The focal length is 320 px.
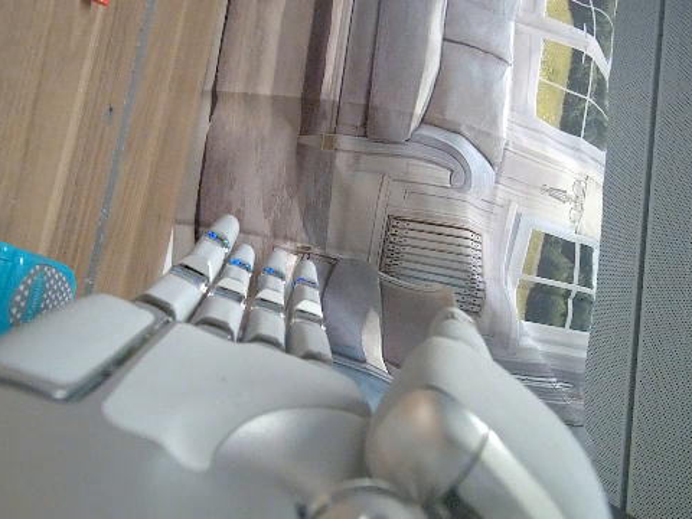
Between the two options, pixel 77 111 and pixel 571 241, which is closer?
pixel 77 111

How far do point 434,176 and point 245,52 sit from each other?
398 millimetres

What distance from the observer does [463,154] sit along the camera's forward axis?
0.586m

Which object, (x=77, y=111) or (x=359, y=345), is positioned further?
(x=359, y=345)

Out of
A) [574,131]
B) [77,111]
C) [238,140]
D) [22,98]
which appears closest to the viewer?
[22,98]

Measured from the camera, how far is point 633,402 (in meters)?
1.199

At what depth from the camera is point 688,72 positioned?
4.464ft

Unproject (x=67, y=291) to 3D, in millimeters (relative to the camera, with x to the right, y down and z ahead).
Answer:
(-189, 20, 197)

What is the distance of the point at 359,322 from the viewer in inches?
23.87

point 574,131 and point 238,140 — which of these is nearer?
point 238,140

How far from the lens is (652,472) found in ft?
3.680

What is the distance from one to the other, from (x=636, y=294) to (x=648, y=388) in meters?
0.306

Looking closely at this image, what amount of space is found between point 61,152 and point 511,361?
0.689 metres

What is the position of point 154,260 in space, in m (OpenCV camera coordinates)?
(-0.300, 0.001, 0.472)

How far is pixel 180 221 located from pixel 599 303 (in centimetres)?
148.2

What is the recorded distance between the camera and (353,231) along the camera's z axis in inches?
23.33

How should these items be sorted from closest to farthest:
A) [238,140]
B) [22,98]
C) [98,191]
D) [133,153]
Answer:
[22,98]
[98,191]
[133,153]
[238,140]

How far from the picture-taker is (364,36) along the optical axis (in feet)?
1.909

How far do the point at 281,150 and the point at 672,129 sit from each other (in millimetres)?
1565

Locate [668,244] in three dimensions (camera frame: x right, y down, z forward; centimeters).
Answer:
(111.8, -4.7, 124.4)

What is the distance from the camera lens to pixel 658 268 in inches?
48.72

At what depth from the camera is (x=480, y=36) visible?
62.9cm

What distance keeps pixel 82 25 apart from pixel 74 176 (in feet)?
0.329
